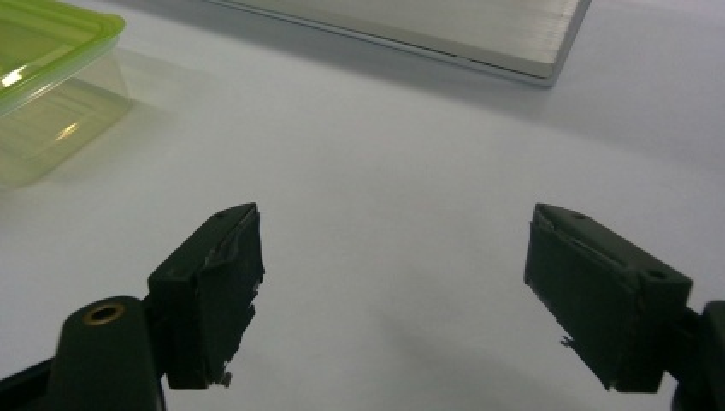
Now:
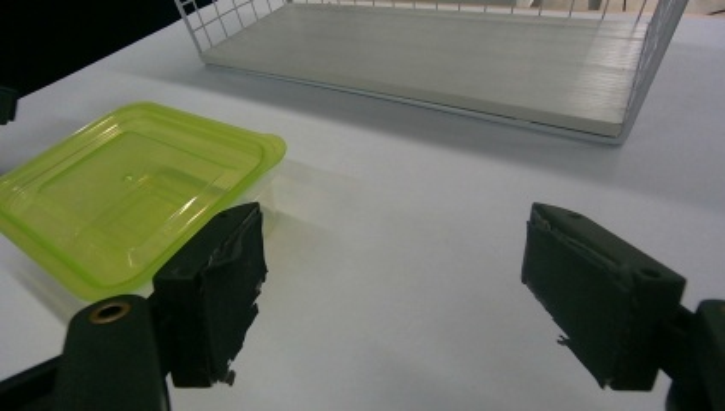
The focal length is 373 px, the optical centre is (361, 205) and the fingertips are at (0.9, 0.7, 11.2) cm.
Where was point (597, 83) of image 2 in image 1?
[535, 25]
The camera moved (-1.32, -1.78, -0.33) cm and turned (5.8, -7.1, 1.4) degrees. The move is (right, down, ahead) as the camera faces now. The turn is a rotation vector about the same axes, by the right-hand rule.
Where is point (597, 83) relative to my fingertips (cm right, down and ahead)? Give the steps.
Match in image 1: (535, 25)
Lens distortion: small
Without the rotation = (535, 25) rotated by (-5.8, 7.1, -1.4) degrees = (581, 55)
Shift in y = 55 - 83 = -28 px
Pixels from centre = 55 - 205 = -150 px
Depth = (focal length · move down - pixels from centre · move ahead) / shift = (373 · (-1.78) - (-150) · (-0.33)) / (-28) = (-663.94 - 49.5) / (-28) = -713.44 / (-28) = 25.5 cm
Right of the camera ≈ 16.3 cm
Down from the camera ≈ -8.4 cm
Offset = (right, down, depth) - fingertips = (16.3, -8.4, 25.5) - (0.9, 0.7, 11.2) = (15.4, -9.1, 14.3) cm
Would the fingertips close on that exact spot? no
